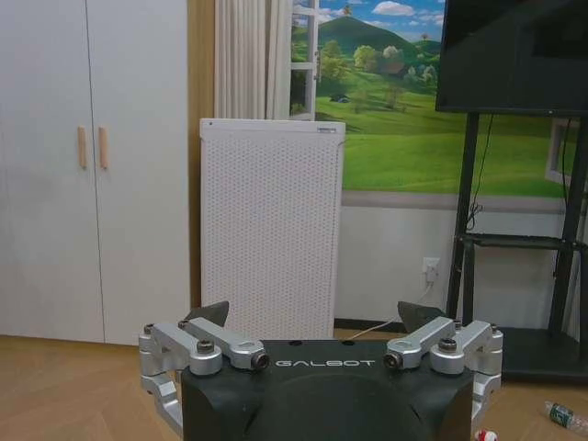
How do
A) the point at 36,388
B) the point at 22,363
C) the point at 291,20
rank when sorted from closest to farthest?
the point at 36,388
the point at 22,363
the point at 291,20

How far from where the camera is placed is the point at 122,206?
149.8cm

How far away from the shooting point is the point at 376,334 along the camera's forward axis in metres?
1.918

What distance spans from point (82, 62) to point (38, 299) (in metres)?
1.046

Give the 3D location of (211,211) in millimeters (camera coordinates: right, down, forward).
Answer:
(-335, -54, 1442)

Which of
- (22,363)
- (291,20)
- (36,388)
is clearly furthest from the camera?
(291,20)

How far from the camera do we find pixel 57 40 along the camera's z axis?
1411 millimetres

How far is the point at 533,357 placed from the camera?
159.8 centimetres

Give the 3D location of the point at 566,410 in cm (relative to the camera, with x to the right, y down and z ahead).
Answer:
(98.1, 67.1, 130.1)

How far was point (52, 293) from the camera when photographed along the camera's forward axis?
5.222ft

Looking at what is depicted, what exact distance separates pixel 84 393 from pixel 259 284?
78.5 cm

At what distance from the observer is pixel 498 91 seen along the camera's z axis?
1516mm

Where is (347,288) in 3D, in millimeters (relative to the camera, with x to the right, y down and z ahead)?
(286, 351, 1995)

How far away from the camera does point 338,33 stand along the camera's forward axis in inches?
70.20

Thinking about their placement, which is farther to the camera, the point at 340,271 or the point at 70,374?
the point at 340,271

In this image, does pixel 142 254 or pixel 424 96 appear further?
pixel 424 96

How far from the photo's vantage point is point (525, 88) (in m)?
1.509

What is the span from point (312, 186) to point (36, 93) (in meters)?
1.185

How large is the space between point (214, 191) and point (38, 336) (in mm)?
1091

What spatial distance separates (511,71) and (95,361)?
2.190 metres

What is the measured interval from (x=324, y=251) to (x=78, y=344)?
4.214 ft

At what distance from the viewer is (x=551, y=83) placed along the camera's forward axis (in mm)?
1501
